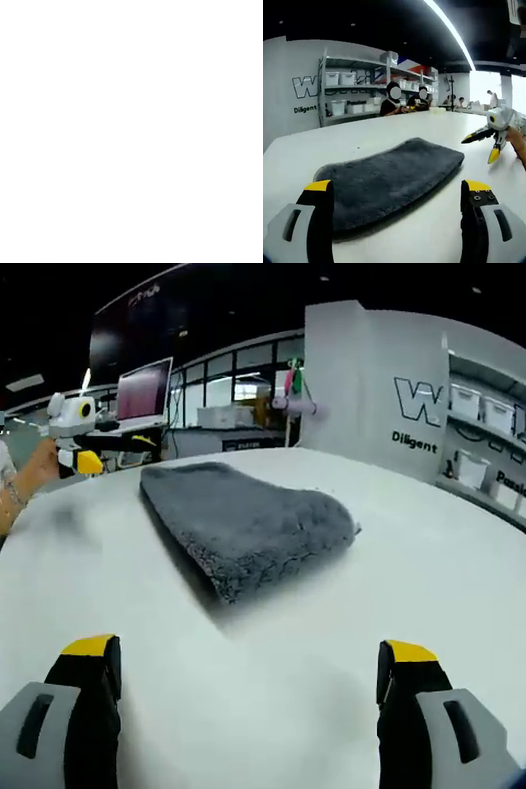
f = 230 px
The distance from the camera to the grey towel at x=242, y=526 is 8.8 in.
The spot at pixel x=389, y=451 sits 85.9 in from the camera.
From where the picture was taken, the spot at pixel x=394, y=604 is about 7.3 in away.
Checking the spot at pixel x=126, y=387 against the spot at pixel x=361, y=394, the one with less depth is the spot at pixel x=126, y=387.
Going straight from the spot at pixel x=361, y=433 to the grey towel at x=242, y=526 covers 100.6 in.
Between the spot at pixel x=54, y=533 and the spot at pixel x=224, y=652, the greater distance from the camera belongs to the spot at pixel x=54, y=533.
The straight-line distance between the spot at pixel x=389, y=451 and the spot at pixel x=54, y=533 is 106.9 in.
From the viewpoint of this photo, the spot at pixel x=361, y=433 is 89.6 in away.
